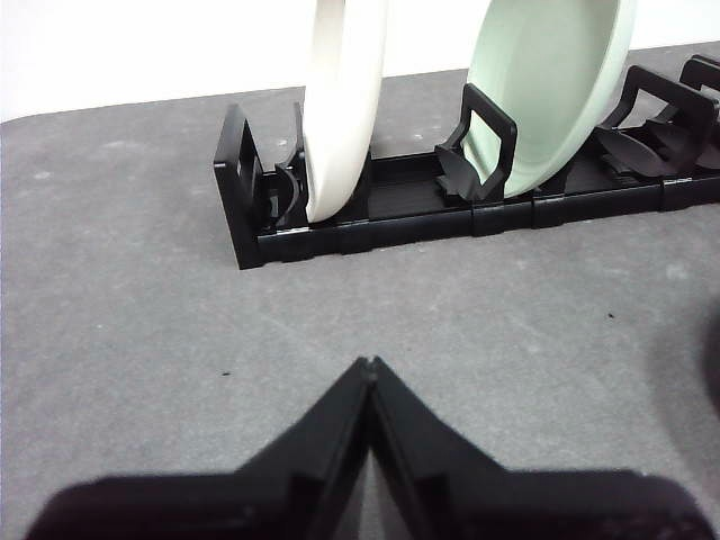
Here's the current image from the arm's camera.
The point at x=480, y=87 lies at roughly 0.444 m from the camera.
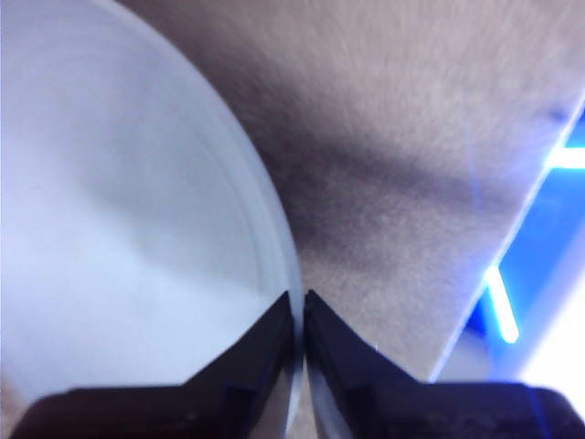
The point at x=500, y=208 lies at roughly 0.151 m from the camera.
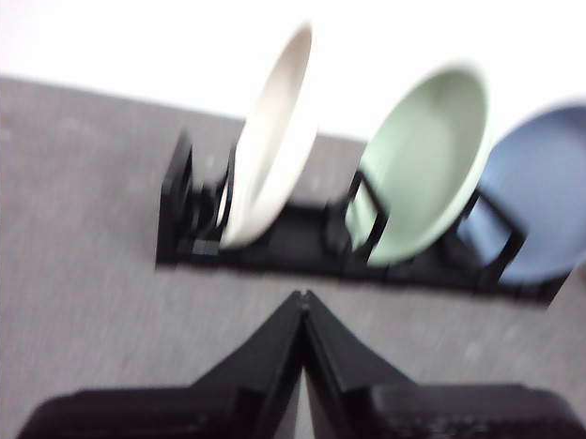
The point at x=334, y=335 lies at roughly 0.098 m from the camera.
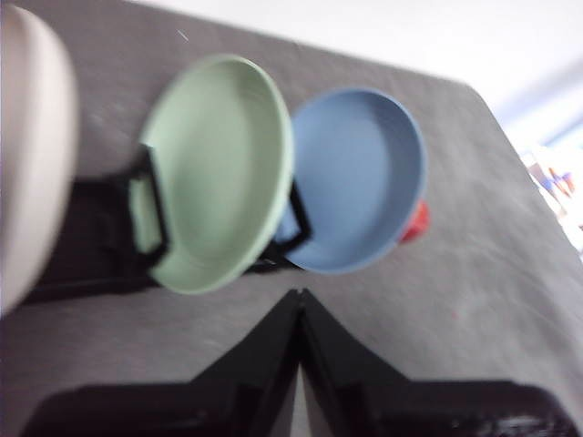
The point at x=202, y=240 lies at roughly 0.352 m from the camera.
